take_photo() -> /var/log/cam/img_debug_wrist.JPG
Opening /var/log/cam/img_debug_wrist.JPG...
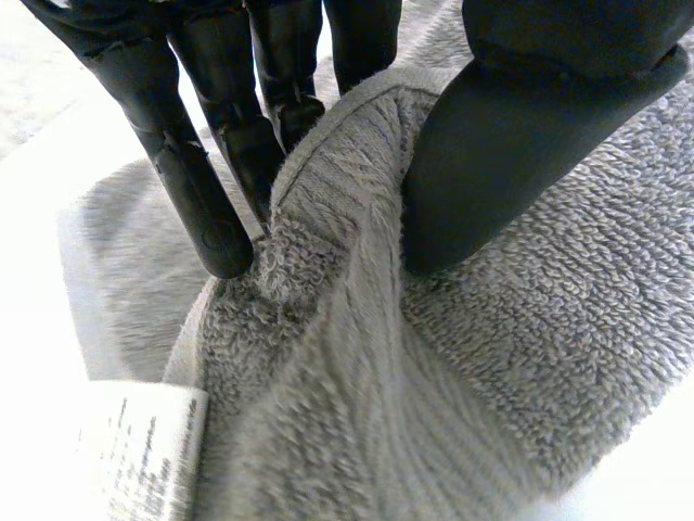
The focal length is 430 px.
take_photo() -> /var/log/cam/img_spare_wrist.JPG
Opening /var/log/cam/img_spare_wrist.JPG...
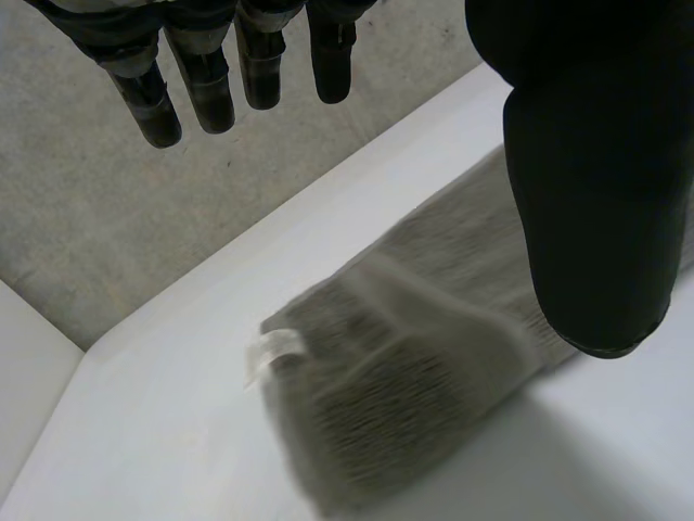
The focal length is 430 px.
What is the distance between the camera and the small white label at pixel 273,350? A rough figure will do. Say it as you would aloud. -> three hundred thirty-four millimetres
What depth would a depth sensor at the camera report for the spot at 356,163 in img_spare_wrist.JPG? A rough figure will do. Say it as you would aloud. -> six hundred fifty-four millimetres
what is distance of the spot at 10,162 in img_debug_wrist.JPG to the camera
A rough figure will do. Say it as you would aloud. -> four hundred seventy-six millimetres
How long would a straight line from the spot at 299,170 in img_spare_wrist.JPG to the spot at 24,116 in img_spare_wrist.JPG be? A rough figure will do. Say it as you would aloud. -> three hundred eighty-one millimetres
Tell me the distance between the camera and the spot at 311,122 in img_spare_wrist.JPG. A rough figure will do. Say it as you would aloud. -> six hundred eighty-one millimetres
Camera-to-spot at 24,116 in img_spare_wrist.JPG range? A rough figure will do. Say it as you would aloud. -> five hundred sixty-six millimetres
